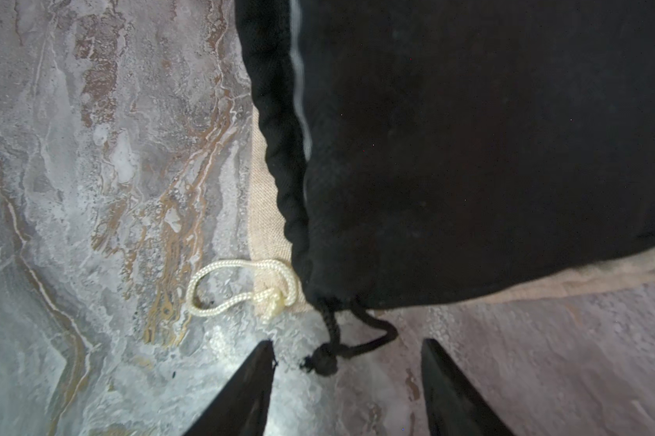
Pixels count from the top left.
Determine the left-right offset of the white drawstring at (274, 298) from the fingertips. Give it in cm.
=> left by 3.7 cm
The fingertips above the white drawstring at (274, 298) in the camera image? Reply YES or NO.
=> NO
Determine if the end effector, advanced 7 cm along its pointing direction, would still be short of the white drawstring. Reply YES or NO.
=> NO
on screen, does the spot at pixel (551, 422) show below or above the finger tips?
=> below
